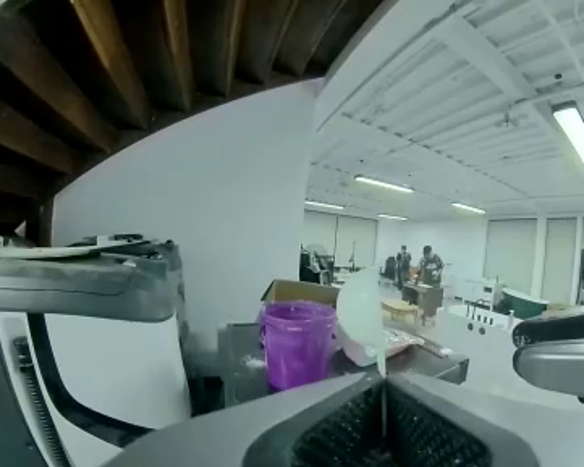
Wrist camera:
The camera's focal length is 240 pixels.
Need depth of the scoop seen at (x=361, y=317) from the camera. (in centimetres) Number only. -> 11.8
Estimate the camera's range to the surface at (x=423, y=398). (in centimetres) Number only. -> 6.9
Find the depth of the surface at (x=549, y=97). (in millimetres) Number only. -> 1053
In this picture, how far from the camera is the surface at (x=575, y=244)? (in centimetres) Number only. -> 280.6
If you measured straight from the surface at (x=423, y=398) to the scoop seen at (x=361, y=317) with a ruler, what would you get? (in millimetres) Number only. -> 53
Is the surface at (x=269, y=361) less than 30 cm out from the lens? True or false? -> false
